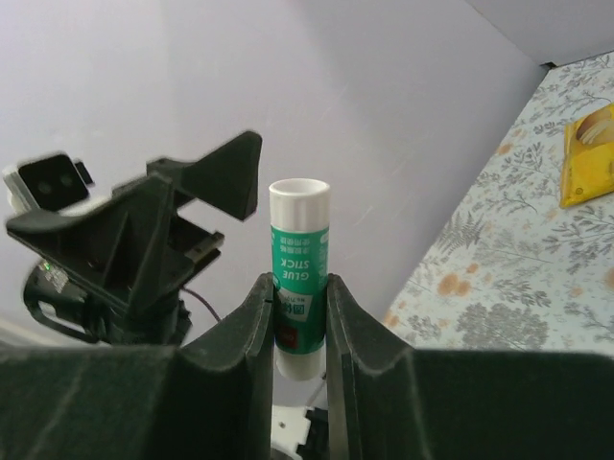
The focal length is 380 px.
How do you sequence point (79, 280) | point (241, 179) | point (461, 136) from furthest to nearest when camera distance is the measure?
point (461, 136) > point (241, 179) > point (79, 280)

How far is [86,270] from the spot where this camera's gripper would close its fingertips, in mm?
149

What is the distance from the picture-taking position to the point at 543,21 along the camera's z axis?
0.686m

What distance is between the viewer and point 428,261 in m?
0.763

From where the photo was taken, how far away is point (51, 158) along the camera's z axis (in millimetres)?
286

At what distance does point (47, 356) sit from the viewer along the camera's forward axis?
3.3 centimetres

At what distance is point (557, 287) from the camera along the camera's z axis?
478 mm

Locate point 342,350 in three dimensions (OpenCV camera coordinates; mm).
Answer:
(7, 24, 79)

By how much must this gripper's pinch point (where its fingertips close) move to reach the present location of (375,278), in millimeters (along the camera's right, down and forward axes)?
(151, 78, 681)

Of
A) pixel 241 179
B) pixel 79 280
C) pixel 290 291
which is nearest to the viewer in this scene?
pixel 290 291

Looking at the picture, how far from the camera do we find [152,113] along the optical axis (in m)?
0.686

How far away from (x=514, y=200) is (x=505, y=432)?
69.8 centimetres

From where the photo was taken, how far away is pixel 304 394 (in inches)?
34.27

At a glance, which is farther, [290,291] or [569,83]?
[569,83]

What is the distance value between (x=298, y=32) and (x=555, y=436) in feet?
2.598

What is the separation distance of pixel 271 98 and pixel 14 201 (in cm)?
52.7

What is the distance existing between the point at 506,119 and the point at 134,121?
29.85 inches

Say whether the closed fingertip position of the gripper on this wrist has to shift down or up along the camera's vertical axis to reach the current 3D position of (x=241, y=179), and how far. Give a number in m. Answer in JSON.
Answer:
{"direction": "up", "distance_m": 0.060}

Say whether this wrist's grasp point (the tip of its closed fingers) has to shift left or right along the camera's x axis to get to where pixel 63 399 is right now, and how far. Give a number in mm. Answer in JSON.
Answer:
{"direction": "left", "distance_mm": 19}

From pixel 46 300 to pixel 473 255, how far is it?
611mm

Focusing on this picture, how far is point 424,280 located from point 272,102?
1.497 ft

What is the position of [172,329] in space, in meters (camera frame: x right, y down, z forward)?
(-0.119, 0.084, 0.330)

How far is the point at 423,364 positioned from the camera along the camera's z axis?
33mm

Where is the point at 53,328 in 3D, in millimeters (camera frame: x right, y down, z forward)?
(-213, 79, 313)

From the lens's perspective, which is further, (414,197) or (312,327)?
(414,197)

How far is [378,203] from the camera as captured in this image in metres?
0.800

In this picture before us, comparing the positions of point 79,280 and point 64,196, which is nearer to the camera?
point 79,280
